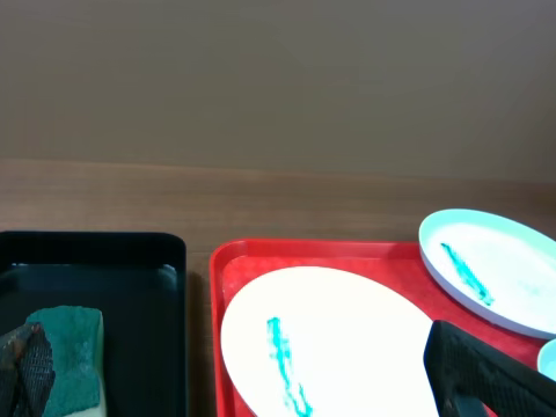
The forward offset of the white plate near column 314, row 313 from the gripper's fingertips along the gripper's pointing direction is 19.3 centimetres.
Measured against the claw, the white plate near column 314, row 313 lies right.
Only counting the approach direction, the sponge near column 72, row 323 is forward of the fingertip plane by 13.5 centimetres.
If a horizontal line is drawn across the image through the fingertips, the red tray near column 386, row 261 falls above it.
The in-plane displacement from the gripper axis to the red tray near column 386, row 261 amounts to 16.6 centimetres right and 16.8 centimetres down.
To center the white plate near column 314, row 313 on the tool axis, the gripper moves 6.8 centimetres right and 16.2 centimetres down.
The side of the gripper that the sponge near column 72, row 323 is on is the left.
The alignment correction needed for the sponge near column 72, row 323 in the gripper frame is 12.0 centimetres left and 12.1 centimetres down.
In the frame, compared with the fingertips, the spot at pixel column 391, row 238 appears higher.
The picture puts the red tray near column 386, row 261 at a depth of 42.6 centimetres.
